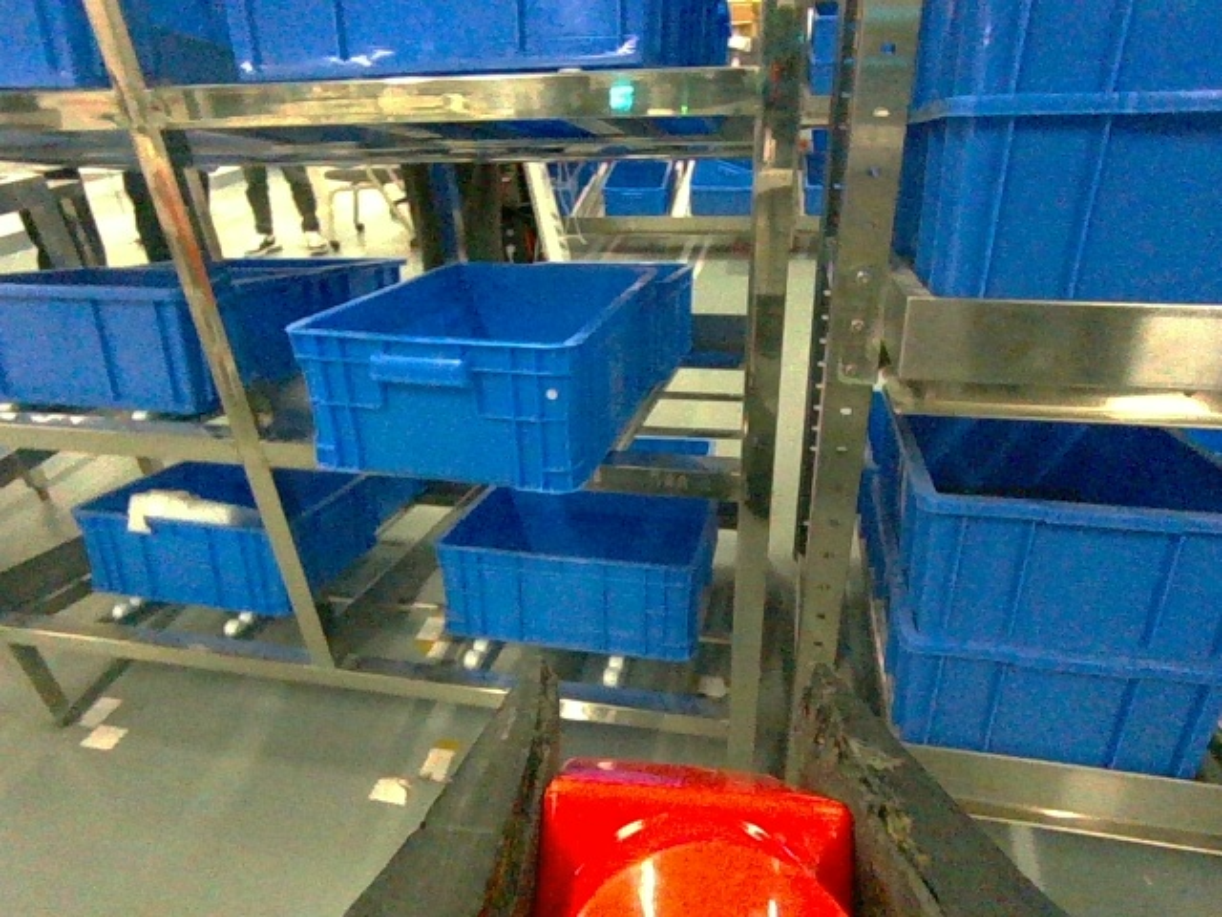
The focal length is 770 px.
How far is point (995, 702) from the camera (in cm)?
87.3
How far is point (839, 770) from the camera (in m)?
0.084
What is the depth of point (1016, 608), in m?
0.820
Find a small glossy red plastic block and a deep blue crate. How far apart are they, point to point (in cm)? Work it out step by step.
Small glossy red plastic block: at (642, 839), depth ≈ 7.6 cm
Deep blue crate: at (575, 572), depth ≈ 117.1 cm
Gap in the image plane ≈ 13.4 cm
Depth gap = 117.1 - 7.6 = 109.5 cm
Straight-line distance = √(gap in the image plane² + depth gap²) = √(13.4² + 109.5²) = 110.3 cm
